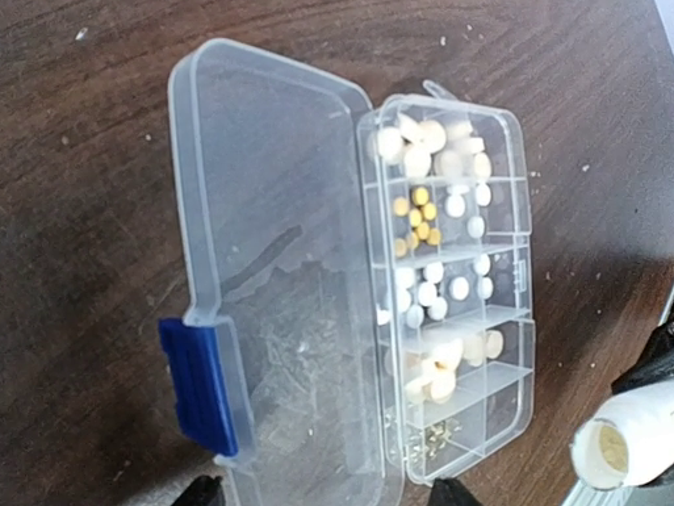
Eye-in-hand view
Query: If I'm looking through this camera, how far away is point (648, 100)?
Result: 30.9cm
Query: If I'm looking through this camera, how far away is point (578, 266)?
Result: 22.0cm
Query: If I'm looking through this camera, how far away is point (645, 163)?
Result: 29.3cm
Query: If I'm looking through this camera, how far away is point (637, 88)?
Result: 29.3cm
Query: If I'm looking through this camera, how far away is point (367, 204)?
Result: 13.0cm
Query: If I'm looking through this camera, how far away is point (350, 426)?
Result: 13.3cm
